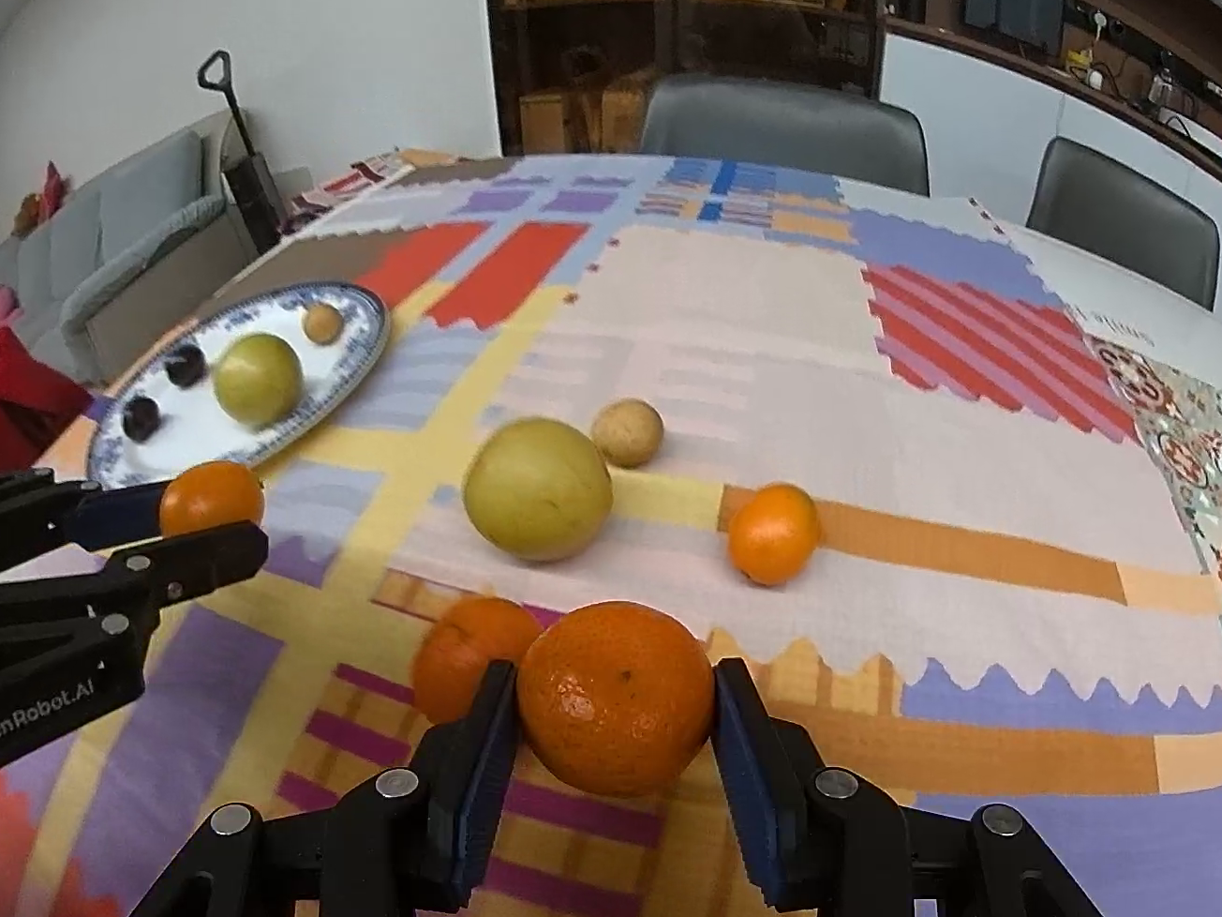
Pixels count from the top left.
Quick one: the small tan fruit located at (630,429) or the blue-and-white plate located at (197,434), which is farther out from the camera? The blue-and-white plate
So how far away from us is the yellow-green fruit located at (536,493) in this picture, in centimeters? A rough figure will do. 18 centimeters
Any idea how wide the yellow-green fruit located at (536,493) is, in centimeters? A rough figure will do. 5 centimeters
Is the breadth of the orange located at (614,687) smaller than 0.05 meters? Yep
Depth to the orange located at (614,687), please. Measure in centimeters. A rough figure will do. 10 centimeters
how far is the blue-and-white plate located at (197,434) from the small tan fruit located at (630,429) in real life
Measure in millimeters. 250 millimeters
